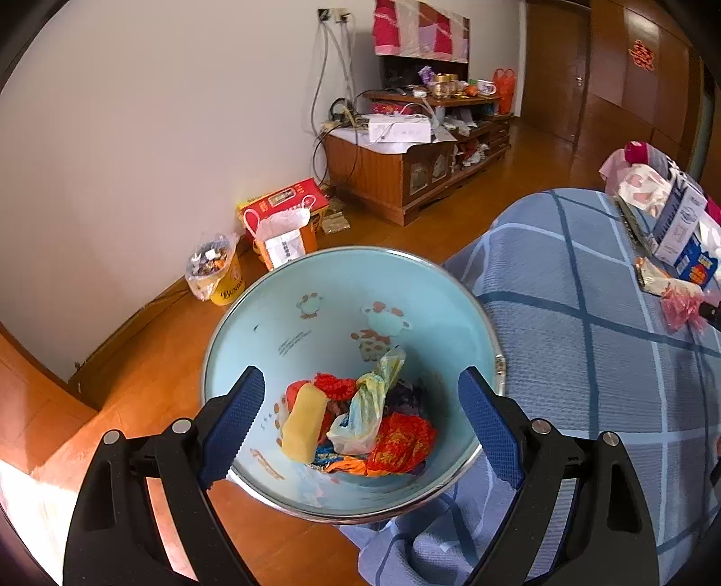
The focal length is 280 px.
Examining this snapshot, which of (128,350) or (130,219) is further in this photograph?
(128,350)

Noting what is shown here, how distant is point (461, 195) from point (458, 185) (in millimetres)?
76

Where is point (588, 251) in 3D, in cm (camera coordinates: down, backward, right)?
(-5.0, -22.9, 25.1)

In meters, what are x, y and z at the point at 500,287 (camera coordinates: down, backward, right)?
(-0.007, -0.205, 0.112)

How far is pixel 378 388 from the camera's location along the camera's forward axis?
0.267 m

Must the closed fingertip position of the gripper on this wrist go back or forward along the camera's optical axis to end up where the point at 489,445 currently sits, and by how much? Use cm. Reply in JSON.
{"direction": "back", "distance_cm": 5.6}

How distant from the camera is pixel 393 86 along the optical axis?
1145 millimetres

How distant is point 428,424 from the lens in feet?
0.819

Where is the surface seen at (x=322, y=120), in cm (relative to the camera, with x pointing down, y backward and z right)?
(-85.5, -114.7, -18.8)

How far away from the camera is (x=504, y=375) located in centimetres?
15.5

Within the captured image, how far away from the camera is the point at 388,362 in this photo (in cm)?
29.5

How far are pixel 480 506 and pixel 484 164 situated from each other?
1.870 meters

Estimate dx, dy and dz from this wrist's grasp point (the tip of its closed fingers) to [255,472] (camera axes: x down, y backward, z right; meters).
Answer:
(0.082, -0.018, -0.070)

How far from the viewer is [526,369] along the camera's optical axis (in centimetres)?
15.4

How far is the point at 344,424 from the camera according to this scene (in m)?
0.259

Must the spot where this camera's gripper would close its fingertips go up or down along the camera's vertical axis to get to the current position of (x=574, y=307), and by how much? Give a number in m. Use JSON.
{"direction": "up", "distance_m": 0.026}

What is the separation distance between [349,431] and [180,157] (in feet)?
3.611

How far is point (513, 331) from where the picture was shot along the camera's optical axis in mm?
175

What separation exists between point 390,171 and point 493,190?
2.715 ft

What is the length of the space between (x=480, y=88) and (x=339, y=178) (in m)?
1.061

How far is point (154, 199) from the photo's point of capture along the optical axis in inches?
31.87

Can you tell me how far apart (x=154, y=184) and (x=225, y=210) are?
0.354 m

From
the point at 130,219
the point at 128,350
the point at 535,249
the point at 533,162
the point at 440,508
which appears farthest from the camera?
the point at 533,162

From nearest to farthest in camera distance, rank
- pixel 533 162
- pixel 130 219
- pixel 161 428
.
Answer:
pixel 161 428
pixel 130 219
pixel 533 162

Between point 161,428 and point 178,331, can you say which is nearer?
point 161,428

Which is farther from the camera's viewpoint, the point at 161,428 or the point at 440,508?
the point at 161,428

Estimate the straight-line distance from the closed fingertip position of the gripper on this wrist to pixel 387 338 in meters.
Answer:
0.205
